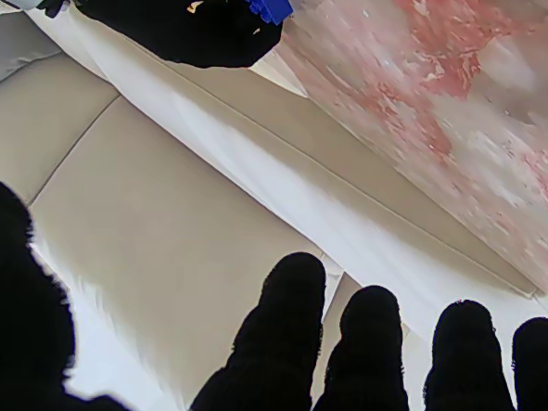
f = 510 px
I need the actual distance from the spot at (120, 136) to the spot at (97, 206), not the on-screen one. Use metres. Somewhere around 0.096 m.
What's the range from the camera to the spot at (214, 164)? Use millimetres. The camera is 638 mm from the spot at (214, 164).
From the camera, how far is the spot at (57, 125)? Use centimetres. 71.0 cm, roughly.
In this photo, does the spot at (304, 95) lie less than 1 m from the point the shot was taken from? Yes.
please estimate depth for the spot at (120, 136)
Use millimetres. Close to 683 mm.
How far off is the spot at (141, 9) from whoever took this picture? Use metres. It's roughly 0.371 m from the lens.
